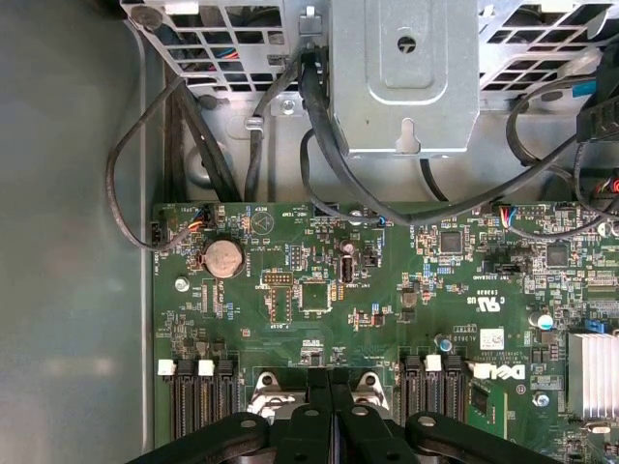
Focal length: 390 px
- Ranking the point at (318, 186) and the point at (69, 171) by distance from the camera, which comes out farther? Format: JSON
- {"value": "point at (318, 186)"}
- distance from camera to the point at (576, 443), in metres? Format: JSON
- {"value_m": 0.206}
- What distance is the point at (192, 270) from the camera at, in metres? Format: JSON
- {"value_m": 0.209}
- please estimate depth for the point at (607, 281)
[metres] Format: JSON
- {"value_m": 0.206}
- How far away does the point at (230, 360) sit from the point where this was shot, in metres? Format: JSON
- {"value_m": 0.203}
- How far off is the point at (302, 128) from whoever took this picture, in metres? Format: JSON
- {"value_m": 0.223}
